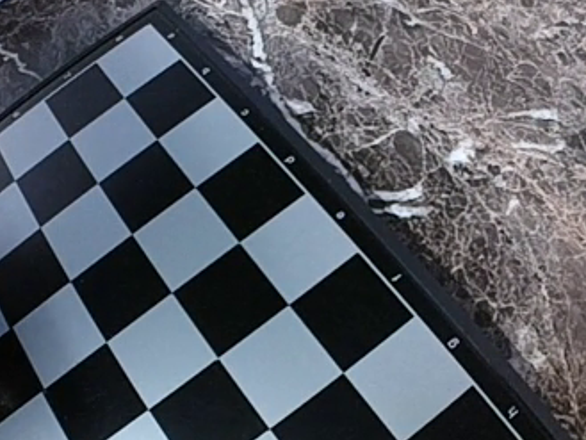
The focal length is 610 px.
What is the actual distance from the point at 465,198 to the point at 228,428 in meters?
0.130

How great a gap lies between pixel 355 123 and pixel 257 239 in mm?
73

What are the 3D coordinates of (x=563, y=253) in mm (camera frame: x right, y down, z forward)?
(108, 12, 227)

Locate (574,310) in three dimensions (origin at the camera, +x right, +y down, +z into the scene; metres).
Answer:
(0.109, 0.034, 0.217)

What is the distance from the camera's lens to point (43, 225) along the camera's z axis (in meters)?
0.246

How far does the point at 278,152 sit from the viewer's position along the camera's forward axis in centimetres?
24.4

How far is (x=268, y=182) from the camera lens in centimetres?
23.9

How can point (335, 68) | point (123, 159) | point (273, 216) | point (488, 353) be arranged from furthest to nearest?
point (335, 68)
point (123, 159)
point (273, 216)
point (488, 353)

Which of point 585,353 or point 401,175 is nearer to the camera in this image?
point 585,353

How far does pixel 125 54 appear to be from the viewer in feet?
0.924

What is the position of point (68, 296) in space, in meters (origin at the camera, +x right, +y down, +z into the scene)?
(-0.089, 0.030, 0.230)

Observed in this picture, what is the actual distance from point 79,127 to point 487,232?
0.184 meters

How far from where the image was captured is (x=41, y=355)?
0.221 meters

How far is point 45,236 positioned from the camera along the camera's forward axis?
24.4cm

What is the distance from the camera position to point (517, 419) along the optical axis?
0.189m

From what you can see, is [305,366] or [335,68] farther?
[335,68]

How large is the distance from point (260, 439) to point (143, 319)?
0.063 meters

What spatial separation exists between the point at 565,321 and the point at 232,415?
12.9 cm

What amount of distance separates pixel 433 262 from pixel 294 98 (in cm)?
9.9

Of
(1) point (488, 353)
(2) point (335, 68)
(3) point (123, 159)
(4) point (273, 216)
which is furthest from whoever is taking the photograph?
(2) point (335, 68)

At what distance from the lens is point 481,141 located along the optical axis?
0.253 m

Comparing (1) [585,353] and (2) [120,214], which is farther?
(2) [120,214]

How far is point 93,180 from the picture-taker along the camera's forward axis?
252 mm
